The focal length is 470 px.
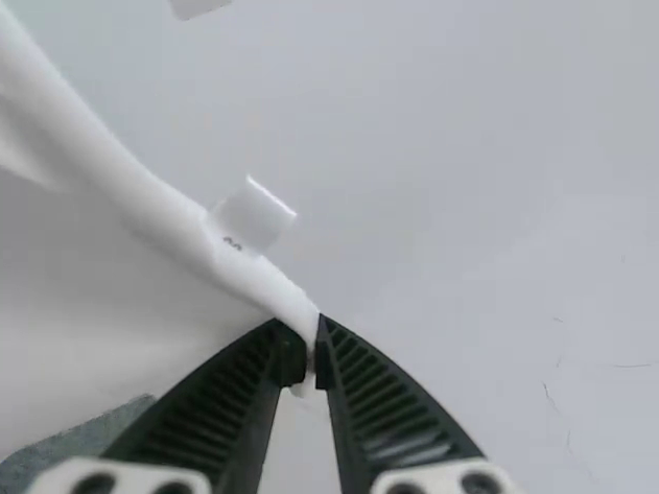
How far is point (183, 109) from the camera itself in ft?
1.362

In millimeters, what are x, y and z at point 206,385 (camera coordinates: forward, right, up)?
(98, -25, -29)

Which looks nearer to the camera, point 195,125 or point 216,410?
point 216,410

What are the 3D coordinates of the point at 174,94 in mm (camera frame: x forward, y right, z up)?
(416, -135, 133)

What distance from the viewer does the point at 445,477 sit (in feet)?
0.239

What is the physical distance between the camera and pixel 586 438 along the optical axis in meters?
0.325

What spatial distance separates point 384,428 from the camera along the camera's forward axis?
0.089m

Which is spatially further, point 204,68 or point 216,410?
point 204,68

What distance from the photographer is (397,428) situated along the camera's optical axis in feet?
0.293

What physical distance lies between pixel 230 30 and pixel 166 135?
0.105m

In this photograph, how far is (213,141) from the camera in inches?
16.09

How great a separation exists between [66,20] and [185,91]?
0.125 metres

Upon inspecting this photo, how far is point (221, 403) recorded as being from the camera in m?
0.095

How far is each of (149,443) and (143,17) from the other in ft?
1.418

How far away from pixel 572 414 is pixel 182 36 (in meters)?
0.431

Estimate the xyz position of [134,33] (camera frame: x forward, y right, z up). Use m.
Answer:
(0.421, -0.172, 0.188)

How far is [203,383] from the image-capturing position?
0.098 m

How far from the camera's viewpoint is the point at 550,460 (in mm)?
327

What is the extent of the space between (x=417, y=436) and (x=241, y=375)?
0.039 meters
